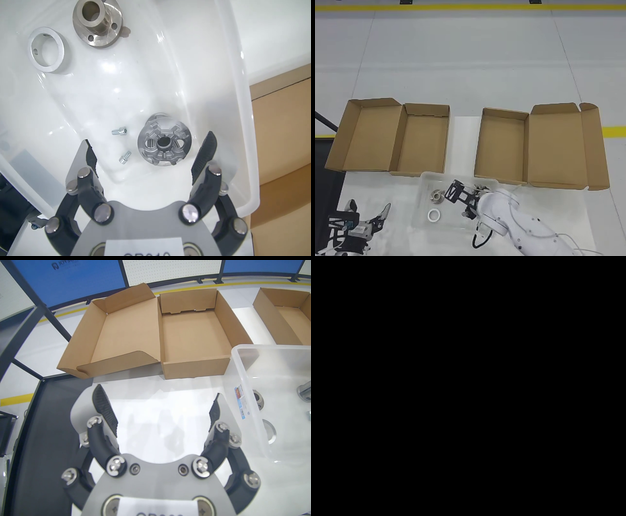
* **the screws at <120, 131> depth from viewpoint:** 181mm
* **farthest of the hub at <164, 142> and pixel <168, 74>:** Pixel <168, 74>
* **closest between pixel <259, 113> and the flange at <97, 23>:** The flange at <97, 23>
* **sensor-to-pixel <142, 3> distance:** 125mm
